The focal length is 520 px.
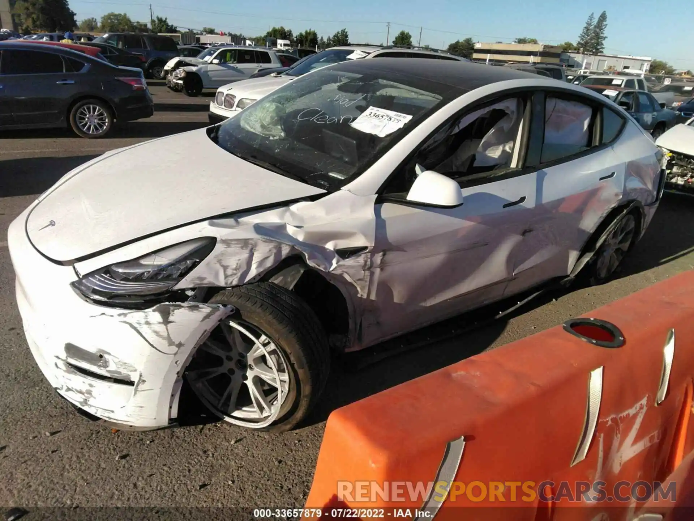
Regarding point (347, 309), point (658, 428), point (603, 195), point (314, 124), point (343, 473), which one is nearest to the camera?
point (343, 473)

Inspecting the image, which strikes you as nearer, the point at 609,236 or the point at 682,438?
the point at 682,438

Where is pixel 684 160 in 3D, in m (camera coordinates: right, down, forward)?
(4.50, -1.33, 6.87)

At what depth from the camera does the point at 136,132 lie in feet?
33.3

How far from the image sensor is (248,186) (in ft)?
8.32

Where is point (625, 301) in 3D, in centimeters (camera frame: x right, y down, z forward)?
(121, 18, 224)

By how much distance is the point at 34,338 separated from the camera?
226 cm

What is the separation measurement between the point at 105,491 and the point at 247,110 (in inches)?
101

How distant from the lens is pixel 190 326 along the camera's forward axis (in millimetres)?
2104

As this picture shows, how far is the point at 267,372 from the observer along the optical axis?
2.38 m

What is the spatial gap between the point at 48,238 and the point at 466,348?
96.5 inches

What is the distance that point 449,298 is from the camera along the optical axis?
9.82 feet

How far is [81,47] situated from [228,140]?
12.1 metres

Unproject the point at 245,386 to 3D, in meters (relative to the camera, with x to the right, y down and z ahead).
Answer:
(-0.51, 0.63, 2.57)

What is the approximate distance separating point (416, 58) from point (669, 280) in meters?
2.30

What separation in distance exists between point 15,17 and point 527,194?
86848 mm

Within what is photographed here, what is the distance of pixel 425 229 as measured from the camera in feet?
8.73

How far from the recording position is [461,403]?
61.0 inches

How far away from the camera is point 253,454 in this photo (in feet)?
7.86

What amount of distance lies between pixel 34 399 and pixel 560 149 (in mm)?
3443

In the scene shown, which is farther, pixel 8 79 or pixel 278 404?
pixel 8 79

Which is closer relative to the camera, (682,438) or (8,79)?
(682,438)

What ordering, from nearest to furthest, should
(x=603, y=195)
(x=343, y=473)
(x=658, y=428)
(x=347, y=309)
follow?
(x=343, y=473) → (x=658, y=428) → (x=347, y=309) → (x=603, y=195)
